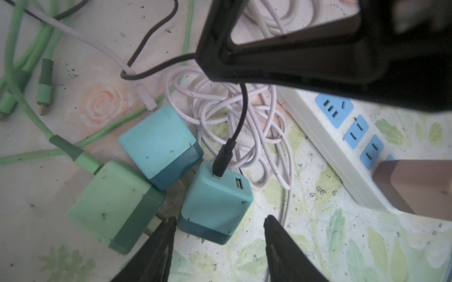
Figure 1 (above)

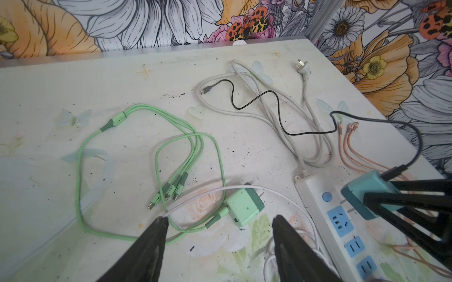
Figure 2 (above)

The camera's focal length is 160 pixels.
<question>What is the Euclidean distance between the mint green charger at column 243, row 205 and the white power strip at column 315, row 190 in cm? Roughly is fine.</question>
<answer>13 cm</answer>
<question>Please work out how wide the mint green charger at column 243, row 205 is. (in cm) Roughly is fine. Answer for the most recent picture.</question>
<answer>5 cm</answer>
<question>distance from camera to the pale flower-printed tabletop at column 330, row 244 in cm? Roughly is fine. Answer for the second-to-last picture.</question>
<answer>16 cm</answer>
